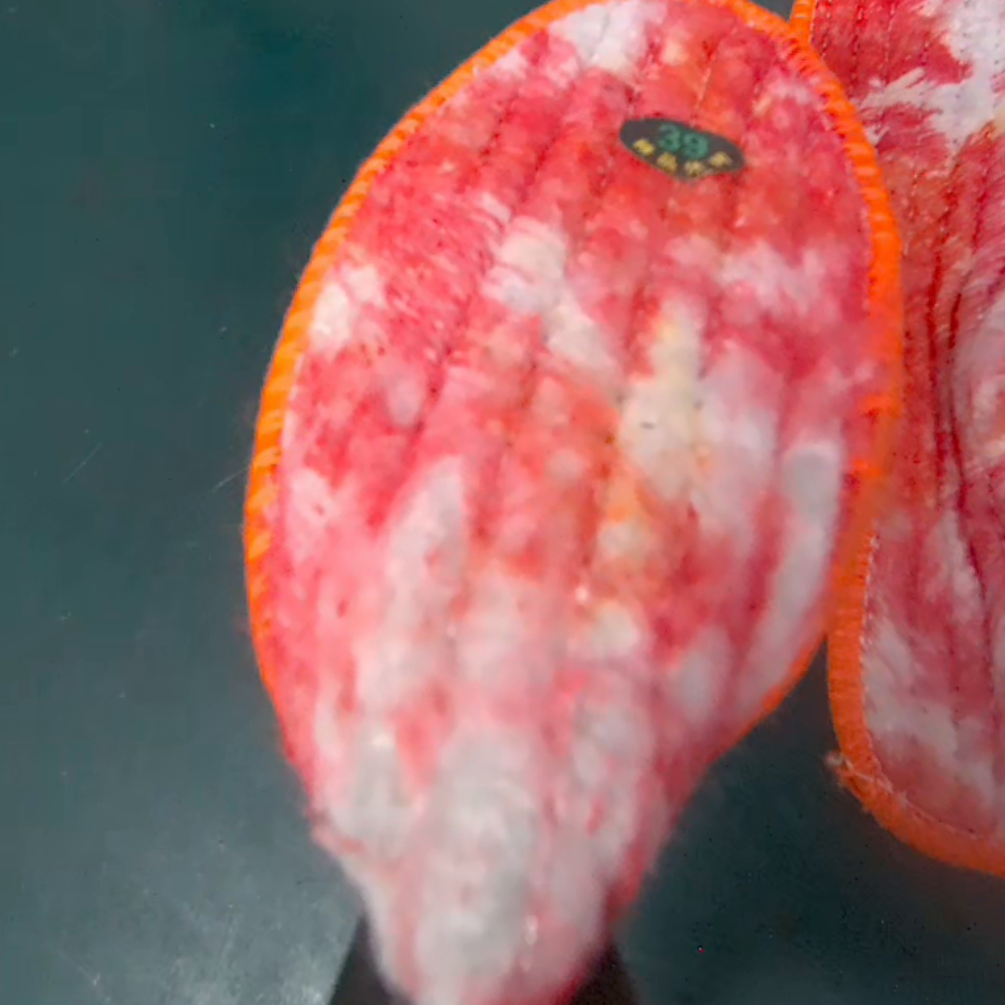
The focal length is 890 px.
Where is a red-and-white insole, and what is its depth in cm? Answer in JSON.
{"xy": [561, 455], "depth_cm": 7.6}
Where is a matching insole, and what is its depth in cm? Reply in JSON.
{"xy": [979, 429], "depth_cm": 19.4}
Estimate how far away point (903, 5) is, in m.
0.24
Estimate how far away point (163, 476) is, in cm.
26.2
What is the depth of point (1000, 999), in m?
0.17
